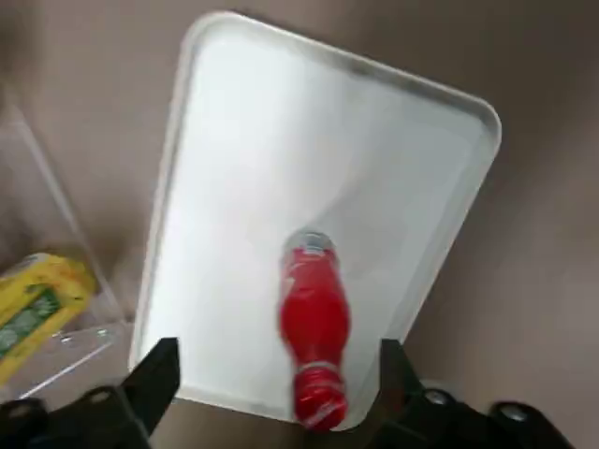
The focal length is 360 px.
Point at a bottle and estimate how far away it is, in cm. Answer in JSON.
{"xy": [314, 309], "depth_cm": 24.9}
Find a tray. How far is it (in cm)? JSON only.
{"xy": [296, 133], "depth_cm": 30.9}
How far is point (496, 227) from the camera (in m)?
0.34
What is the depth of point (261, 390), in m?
0.41
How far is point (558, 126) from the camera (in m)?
0.31
